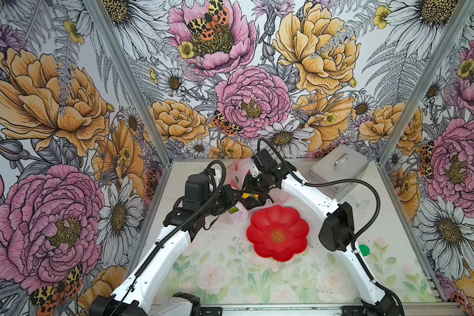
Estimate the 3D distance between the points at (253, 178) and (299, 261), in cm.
37.2
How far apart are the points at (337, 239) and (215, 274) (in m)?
0.49
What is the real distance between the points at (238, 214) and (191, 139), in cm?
58.7
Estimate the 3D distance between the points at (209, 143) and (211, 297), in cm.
74.8
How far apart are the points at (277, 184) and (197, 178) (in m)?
0.24
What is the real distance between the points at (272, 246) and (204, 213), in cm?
41.6
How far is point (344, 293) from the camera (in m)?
0.82
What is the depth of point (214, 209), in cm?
66.1
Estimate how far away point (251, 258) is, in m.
0.89
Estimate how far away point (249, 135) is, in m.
1.17
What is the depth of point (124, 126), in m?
0.92
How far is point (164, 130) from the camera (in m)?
1.14
